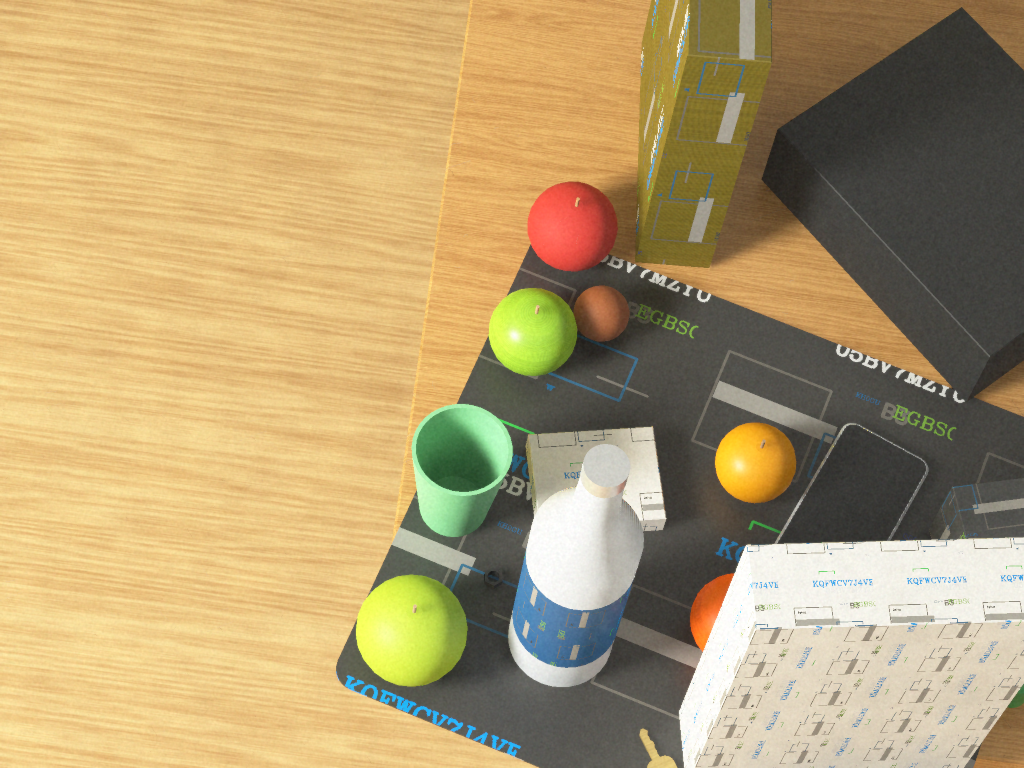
Please determine how far apart the bottle seen at (577, 574) and the box seen at (695, 120) are.
[A] 19 cm
[B] 36 cm
[B]
The nut seen at (496, 573) is how far from the camera?
[A] 204 cm
[B] 102 cm
[A]
In this image, is the bottle seen at (577, 574) over 300 cm away from the camera?
[A] Yes
[B] No
[B]
What's the depth of the spot at (566, 55) in this frame?
[A] 36 cm
[B] 122 cm
[C] 225 cm
[D] 66 cm
[C]
